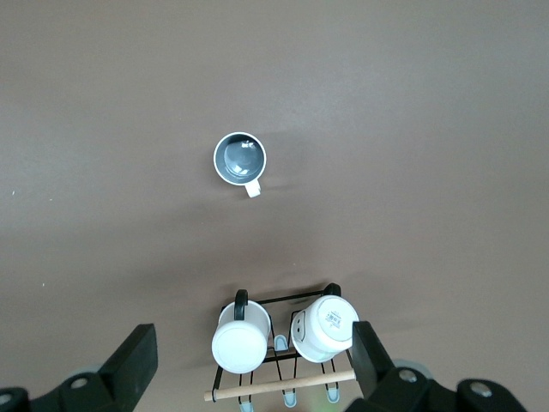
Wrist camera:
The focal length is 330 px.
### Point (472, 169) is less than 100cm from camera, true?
yes

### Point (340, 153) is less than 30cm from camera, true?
no

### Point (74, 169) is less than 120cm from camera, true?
yes

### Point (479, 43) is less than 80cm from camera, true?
yes

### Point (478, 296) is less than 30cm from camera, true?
no

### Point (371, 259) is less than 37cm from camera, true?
no

